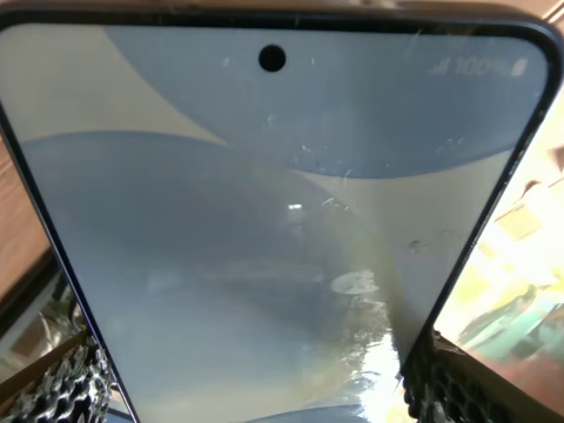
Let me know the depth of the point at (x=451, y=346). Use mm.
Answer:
Around 82 mm.
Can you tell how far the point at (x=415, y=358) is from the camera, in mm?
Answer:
It's roughly 90 mm from the lens.
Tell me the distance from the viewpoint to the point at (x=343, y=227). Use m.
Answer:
It's about 0.067 m away.
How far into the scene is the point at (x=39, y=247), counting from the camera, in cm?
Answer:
Roughly 28.4 cm.
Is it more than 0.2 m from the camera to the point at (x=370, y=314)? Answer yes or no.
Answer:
No.
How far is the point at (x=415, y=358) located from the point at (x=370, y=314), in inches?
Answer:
Around 0.8 in, point to point.
